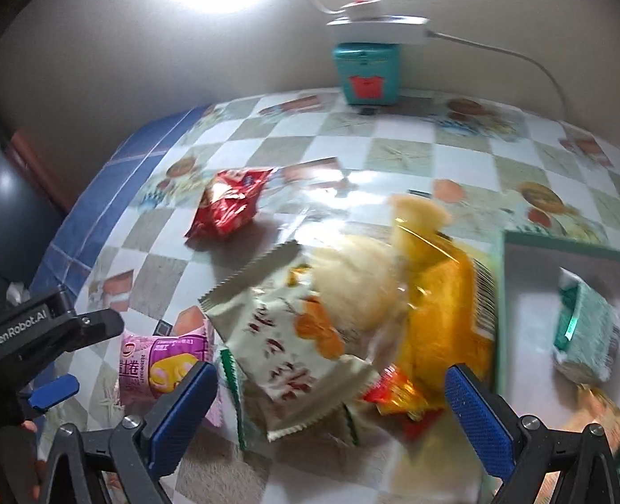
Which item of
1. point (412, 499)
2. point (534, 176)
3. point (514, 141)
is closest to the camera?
point (412, 499)

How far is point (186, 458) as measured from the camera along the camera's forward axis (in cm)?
13.9

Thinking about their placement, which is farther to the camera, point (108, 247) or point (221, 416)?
point (108, 247)

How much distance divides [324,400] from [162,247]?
0.23 metres

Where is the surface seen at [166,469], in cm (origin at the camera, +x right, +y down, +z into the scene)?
(-4.6, 6.3, 5.5)

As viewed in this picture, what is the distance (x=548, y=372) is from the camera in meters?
0.12

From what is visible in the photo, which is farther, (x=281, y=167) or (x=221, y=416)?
(x=281, y=167)

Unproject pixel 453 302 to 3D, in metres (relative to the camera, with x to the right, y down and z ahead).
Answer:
(0.073, 0.025, 0.124)

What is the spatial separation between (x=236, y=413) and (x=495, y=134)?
38.6 centimetres

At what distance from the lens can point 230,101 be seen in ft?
1.43

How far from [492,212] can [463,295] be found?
4.69 inches

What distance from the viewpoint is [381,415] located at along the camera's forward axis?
0.14 metres

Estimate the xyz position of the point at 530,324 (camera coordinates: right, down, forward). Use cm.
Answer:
(14.9, 4.5, 13.7)

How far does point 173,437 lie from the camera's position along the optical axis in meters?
0.06

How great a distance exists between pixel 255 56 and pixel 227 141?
174 mm

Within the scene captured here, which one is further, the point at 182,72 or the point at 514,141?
the point at 182,72

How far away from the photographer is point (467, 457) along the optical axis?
106mm

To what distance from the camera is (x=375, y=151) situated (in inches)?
10.46

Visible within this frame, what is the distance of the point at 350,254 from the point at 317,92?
13.34 inches

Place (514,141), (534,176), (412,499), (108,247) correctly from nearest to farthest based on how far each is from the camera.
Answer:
(412,499)
(534,176)
(514,141)
(108,247)

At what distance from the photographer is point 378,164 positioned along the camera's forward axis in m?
0.25

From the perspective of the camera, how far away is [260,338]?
0.423 feet

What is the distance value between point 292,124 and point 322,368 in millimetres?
310
